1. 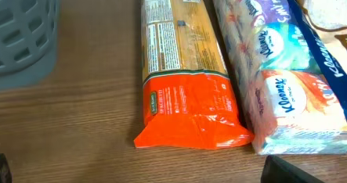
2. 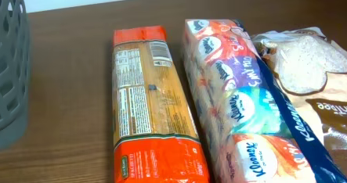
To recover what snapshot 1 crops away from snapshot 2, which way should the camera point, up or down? up
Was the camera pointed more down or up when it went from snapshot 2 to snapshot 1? down
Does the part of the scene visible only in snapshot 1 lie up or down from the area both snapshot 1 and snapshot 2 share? down
